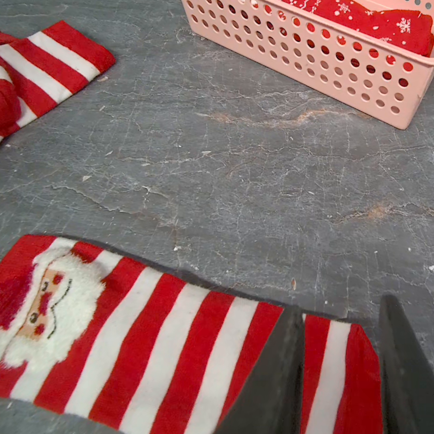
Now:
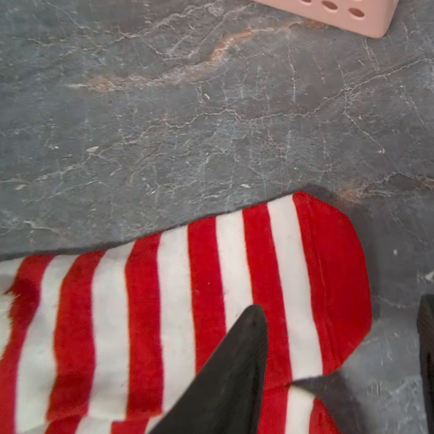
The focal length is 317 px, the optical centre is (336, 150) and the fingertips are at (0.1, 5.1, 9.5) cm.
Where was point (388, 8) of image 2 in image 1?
[413, 110]
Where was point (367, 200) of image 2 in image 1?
[392, 215]
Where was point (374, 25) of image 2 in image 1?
[402, 120]
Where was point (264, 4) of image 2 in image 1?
[335, 98]
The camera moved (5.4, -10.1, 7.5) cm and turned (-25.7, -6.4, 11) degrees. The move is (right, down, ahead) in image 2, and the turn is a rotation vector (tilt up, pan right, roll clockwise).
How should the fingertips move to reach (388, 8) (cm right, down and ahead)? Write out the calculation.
Same point in image 1: (413, 110)
Lens distortion: small
With the camera's turn undone = (413, 110) rotated by (25.7, 6.4, -11) degrees = (444, -82)
Disparity in y = -82 - 8 = -90 px
Pixels from centre = -82 - 150 = -232 px
Depth = (focal length * move down - pixels from centre * move ahead) / disparity = (317 * (-10.1) - (-232) * 7.5) / (-90) = (-3201.7 - (-1740)) / (-90) = -1461.7 / (-90) = 16.2 cm
Right of the camera: about 2.7 cm
Down from the camera: about -6.8 cm
Offset = (right, down, depth) - fingertips = (2.7, -6.8, 16.2) - (0.1, 5.1, 9.5) = (2.6, -11.9, 6.7) cm
Would closing now pinch that exact spot? no
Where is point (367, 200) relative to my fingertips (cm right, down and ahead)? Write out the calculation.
Same point in image 1: (392, 215)
Lens distortion: small
With the camera's turn undone = (392, 215) rotated by (25.7, 6.4, -11) degrees = (429, 55)
Disparity in y = 55 - 200 = -145 px
Pixels from centre = 55 - 150 = -95 px
Depth = (focal length * move down - pixels from centre * move ahead) / disparity = (317 * (-10.1) - (-95) * 7.5) / (-145) = (-3201.7 - (-712.5)) / (-145) = -2489.2 / (-145) = 17.2 cm
Right of the camera: about 1.7 cm
Down from the camera: about 2.5 cm
Offset = (right, down, depth) - fingertips = (1.7, 2.5, 17.2) - (0.1, 5.1, 9.5) = (1.6, -2.6, 7.7) cm
Would closing now pinch that exact spot? no
